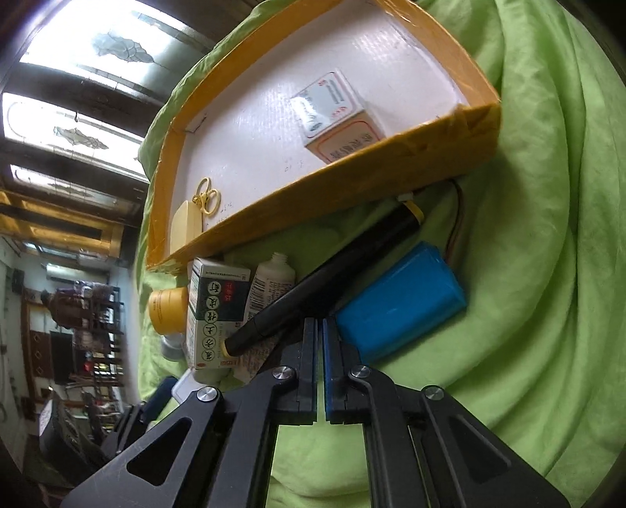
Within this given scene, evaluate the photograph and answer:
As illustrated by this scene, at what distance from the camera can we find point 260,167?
0.181 m

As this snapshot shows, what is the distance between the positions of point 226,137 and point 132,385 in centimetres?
318.1

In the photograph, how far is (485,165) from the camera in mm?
84

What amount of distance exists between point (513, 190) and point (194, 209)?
10.12 inches

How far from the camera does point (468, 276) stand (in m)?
0.087

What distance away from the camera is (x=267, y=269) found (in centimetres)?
14.5

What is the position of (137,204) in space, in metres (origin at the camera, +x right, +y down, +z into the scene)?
(-1.662, -0.558, 1.763)

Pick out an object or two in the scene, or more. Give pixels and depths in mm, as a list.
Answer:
- black marker (324, 273): 123 mm
- blue battery pack (399, 301): 102 mm

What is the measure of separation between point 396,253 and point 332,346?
5.5 cm

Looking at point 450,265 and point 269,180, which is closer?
point 450,265

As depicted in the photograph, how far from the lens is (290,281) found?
148mm

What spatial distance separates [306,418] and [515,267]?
0.095 m

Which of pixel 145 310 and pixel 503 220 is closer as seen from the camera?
pixel 503 220

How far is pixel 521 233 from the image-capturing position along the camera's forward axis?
0.223 feet

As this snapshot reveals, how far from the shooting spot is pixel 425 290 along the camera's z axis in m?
0.094

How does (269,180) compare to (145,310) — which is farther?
(145,310)

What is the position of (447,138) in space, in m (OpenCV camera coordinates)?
(0.047, -0.045, 0.068)

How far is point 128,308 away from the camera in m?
2.146
